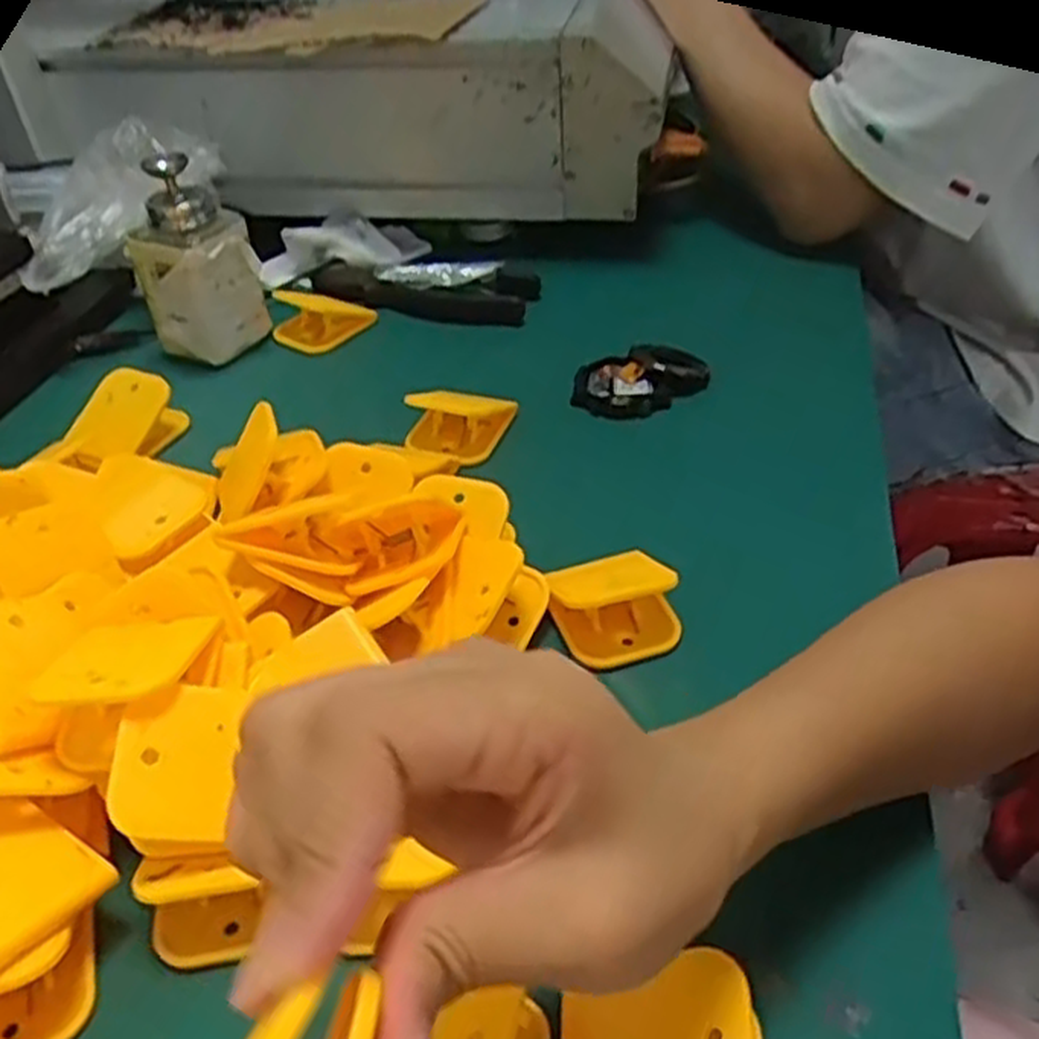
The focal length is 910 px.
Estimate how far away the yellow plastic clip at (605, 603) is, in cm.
37.3
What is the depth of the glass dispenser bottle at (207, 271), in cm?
54.1
